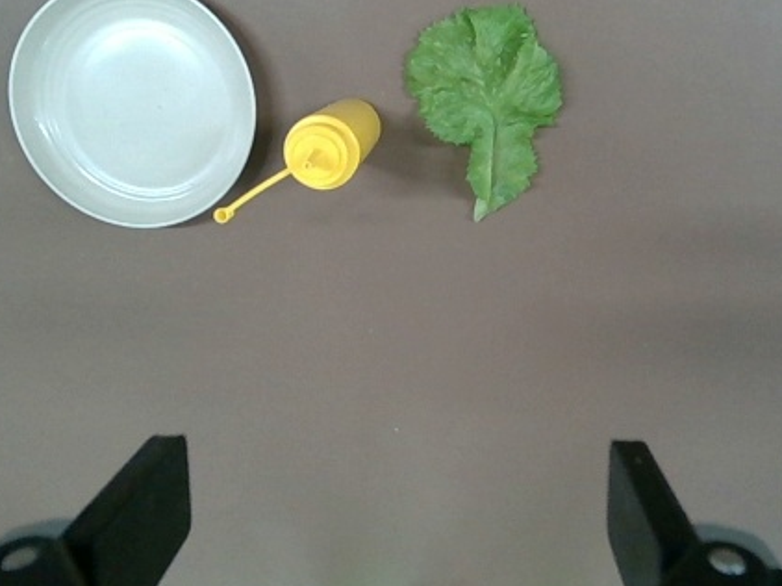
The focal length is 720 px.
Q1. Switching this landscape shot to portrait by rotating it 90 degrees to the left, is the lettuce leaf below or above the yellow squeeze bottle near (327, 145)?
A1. Above.

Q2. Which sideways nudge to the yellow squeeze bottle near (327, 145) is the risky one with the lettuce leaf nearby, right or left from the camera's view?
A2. Right.

